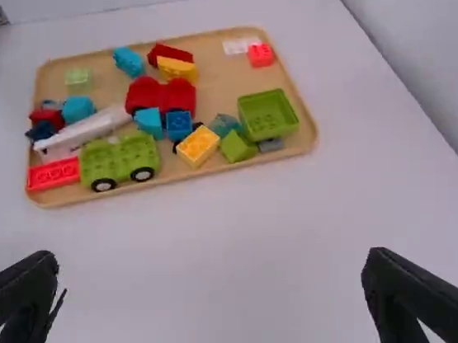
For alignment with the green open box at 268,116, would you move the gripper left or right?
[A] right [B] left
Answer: A
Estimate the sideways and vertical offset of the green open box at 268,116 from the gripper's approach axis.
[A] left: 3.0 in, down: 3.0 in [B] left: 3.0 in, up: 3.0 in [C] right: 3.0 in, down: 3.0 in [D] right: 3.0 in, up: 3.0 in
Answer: C
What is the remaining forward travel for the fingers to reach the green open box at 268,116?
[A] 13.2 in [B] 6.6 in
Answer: A
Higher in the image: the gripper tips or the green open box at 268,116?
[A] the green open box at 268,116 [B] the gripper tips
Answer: A
